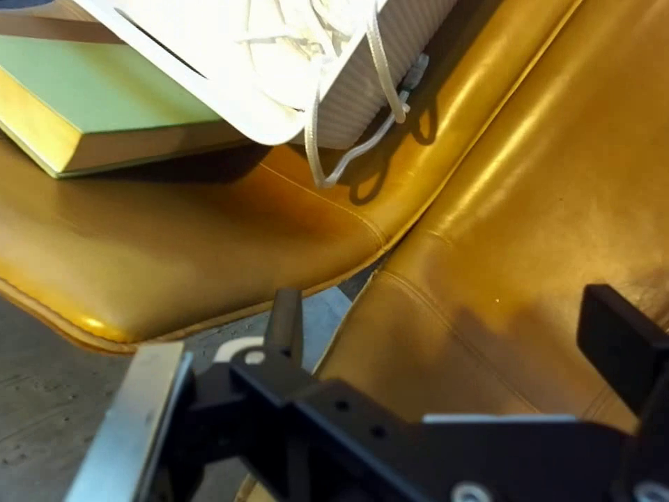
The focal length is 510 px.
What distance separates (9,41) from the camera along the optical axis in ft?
1.088

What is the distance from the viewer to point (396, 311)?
1.345 ft

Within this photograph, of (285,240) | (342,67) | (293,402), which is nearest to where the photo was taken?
(293,402)

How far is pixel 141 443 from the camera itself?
8.7 cm

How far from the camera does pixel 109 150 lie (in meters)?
0.313

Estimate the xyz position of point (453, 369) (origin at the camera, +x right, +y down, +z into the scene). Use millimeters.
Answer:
(95, 94, 405)

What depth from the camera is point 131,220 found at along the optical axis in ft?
0.969

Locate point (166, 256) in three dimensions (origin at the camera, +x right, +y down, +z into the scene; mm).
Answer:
(-89, 3, 273)

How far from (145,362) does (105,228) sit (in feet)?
0.611

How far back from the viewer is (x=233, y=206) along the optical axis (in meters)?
0.382

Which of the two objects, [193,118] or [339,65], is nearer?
[339,65]

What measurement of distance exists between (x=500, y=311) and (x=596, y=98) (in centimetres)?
18.6

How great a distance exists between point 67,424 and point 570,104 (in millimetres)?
470

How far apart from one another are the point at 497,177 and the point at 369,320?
0.526 feet

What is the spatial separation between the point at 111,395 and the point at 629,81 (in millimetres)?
502

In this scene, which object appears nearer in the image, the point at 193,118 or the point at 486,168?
the point at 193,118

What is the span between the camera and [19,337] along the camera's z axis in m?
0.434

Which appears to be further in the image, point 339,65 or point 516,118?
point 516,118

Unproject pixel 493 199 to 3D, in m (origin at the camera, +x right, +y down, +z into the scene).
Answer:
(0.133, -0.043, 0.423)

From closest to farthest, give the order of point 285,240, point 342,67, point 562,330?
point 342,67, point 285,240, point 562,330

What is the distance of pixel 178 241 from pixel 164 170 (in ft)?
0.367

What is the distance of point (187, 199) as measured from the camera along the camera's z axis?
0.359 metres

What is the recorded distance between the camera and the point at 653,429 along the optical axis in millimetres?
81
